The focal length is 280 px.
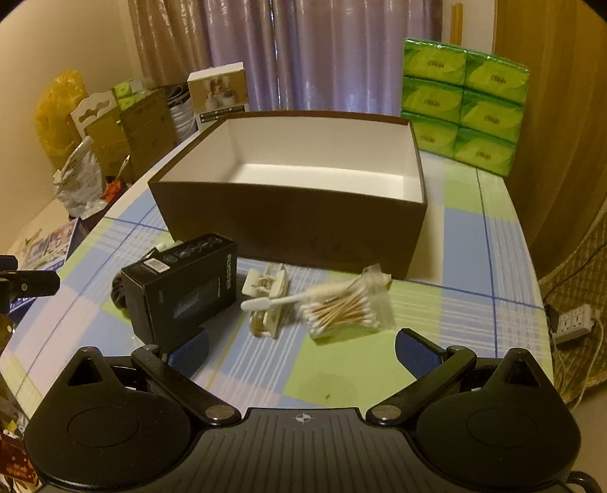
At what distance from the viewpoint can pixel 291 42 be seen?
1.15 meters

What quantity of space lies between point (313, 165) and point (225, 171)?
0.17 metres

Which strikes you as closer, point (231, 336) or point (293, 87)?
point (231, 336)

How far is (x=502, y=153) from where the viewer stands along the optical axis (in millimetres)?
448

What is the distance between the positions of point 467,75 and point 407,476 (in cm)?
61.6

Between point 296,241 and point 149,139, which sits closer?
point 296,241

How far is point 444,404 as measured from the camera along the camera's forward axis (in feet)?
0.18

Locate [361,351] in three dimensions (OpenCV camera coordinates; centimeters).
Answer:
(6.2, 9.4, 28.6)

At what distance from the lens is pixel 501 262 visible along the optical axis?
1.126 ft

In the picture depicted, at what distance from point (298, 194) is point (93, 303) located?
13.75 inches

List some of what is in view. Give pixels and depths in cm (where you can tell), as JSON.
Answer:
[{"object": "power strip", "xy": [573, 322]}, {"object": "black carton", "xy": [182, 288], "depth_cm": 25.1}, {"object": "open brown box", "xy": [288, 224], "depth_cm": 32.1}, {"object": "small white brush", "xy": [281, 302], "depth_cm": 28.8}, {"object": "white product box", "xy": [218, 93], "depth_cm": 54.7}]

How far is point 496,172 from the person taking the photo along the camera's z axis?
483 millimetres

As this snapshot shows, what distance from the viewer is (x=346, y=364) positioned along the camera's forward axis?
10.93 inches

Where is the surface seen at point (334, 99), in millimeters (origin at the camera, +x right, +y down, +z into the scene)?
(170, -902, 1377)

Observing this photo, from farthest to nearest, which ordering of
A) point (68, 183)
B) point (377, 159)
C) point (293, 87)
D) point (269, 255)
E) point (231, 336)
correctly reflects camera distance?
1. point (293, 87)
2. point (68, 183)
3. point (377, 159)
4. point (269, 255)
5. point (231, 336)

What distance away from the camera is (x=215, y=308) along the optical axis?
308 millimetres

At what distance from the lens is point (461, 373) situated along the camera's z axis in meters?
0.07

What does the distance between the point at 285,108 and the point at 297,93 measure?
10.9cm
